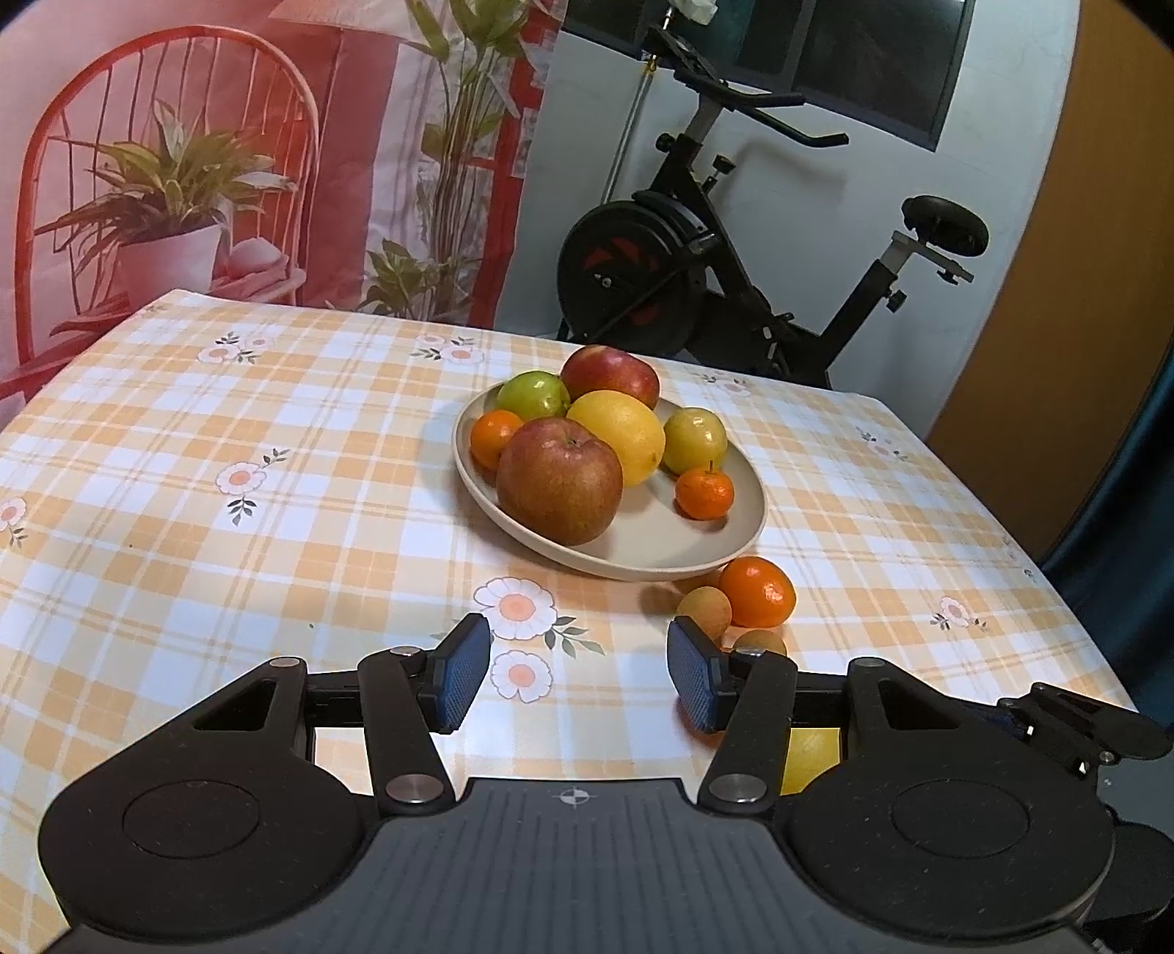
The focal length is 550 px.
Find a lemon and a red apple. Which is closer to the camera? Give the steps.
Lemon: at (617, 419), depth ≈ 31.0 cm
Red apple: at (596, 365), depth ≈ 35.2 cm
Comparison: 31.0 < 35.2
Closer to the camera: lemon
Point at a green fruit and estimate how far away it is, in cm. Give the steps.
Position in the image: (536, 395)
Opposite edges: (496, 400), (567, 391)
Size in pixels = √((567 - 496)² + (400 - 391)²) = 72 px
Physical size ≈ 4.5 cm
Depth = focal length × physical size / size in pixels = 550 × 4.5 / 72 = 34.4 cm
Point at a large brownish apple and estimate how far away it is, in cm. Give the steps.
Position in the image: (560, 481)
Opposite edges: (505, 447), (615, 513)
Size in pixels = √((615 - 505)² + (513 - 447)²) = 128 px
Physical size ≈ 6.4 cm
Depth = focal length × physical size / size in pixels = 550 × 6.4 / 128 = 27.5 cm
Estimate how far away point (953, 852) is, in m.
0.04
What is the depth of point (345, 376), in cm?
38.7
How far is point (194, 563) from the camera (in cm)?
22.3
